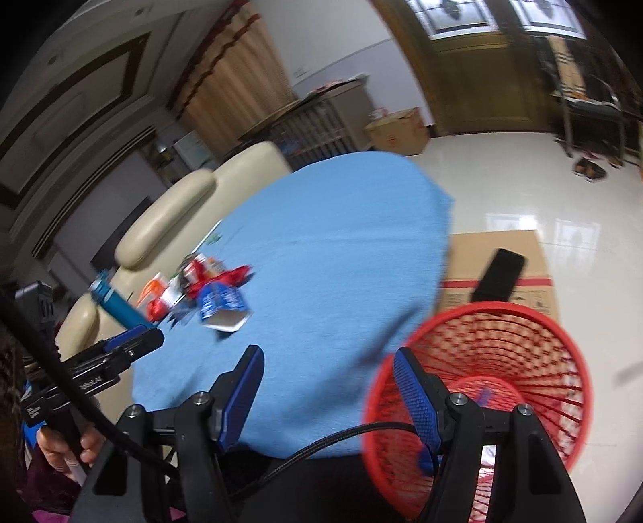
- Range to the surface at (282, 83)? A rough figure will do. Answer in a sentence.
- The range from the camera to the surface at (282, 83) is 227 cm.
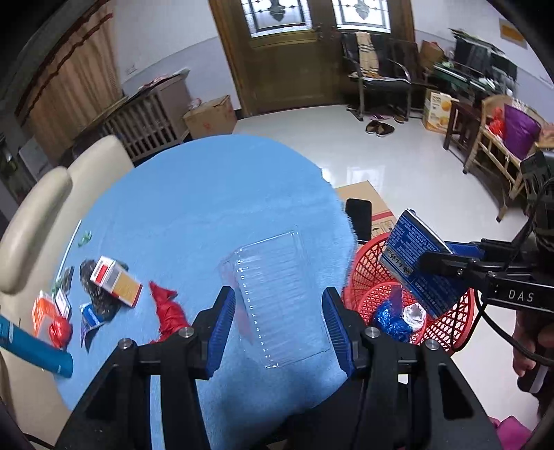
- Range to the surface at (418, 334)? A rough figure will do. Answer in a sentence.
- The range from the camera to the surface at (418, 334) is 32 cm.
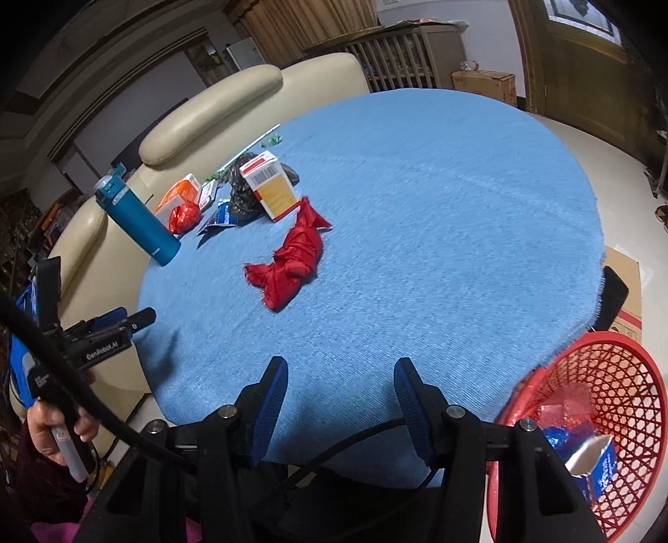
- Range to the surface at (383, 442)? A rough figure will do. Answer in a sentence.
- The range from the camera to the surface at (383, 442) is 15 cm.
